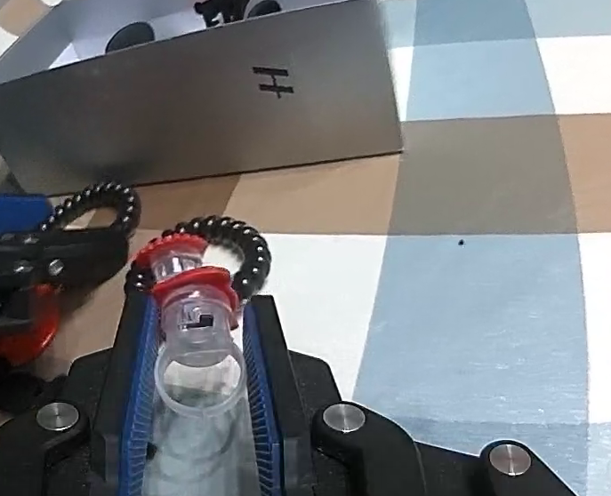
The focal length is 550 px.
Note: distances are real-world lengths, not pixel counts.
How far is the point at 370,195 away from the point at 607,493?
12.9cm

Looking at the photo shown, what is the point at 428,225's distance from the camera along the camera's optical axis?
0.181m

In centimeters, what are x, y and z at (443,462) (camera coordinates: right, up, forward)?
(2.3, -3.4, 8.1)

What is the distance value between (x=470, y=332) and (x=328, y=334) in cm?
4.1

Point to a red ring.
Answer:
(194, 280)

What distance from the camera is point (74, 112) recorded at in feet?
0.673

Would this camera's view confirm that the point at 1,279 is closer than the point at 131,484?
No

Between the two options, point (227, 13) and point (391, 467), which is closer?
point (391, 467)

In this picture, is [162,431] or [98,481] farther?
[162,431]

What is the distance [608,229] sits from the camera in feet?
0.521

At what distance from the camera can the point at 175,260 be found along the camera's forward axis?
166 millimetres

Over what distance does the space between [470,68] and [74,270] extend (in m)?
0.189

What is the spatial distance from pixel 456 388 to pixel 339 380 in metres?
0.033

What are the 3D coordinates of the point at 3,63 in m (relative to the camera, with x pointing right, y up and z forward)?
(-0.145, 0.088, 0.226)

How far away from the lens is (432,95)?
9.00 inches

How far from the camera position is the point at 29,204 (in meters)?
0.212

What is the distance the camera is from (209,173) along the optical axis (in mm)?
224

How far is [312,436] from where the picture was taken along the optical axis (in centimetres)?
8.3
